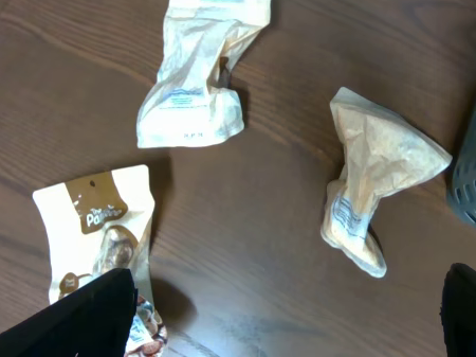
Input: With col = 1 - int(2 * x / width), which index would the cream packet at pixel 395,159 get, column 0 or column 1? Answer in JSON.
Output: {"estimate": "column 0"}
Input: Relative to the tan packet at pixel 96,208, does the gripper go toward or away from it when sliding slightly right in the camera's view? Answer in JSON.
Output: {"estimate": "away from"}
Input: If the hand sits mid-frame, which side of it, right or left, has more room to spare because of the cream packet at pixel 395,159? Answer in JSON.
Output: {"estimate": "left"}
